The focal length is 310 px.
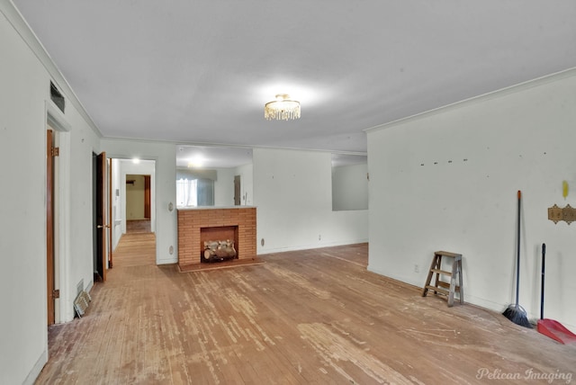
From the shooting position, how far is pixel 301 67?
256 cm

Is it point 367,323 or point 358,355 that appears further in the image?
point 367,323

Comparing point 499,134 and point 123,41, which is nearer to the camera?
point 123,41

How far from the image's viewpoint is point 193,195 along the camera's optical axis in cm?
1084

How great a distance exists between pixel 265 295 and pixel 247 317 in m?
0.74

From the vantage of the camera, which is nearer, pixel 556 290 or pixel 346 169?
pixel 556 290

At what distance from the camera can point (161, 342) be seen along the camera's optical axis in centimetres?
273

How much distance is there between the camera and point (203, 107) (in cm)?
373

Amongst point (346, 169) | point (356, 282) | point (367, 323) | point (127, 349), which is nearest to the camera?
point (127, 349)

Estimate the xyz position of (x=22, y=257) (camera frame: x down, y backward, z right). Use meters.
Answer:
(0.42, -1.96, -1.70)

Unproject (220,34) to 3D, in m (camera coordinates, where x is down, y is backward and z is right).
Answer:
(-1.05, -2.02, -0.44)

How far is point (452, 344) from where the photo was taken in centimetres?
265

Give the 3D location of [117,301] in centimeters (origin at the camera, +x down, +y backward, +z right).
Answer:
(135, -377, -210)

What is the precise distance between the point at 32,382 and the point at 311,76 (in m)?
3.13

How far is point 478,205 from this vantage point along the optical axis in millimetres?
3568

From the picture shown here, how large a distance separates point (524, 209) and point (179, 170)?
9689 millimetres

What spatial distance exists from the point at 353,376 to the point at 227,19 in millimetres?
2530

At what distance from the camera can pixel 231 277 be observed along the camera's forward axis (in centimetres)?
486

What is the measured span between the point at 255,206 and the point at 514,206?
14.5 ft

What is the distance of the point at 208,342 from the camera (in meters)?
2.72

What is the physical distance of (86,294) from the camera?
366cm

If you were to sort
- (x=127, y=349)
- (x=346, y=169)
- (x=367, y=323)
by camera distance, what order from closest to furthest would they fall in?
(x=127, y=349) → (x=367, y=323) → (x=346, y=169)

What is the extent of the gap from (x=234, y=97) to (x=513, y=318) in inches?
145
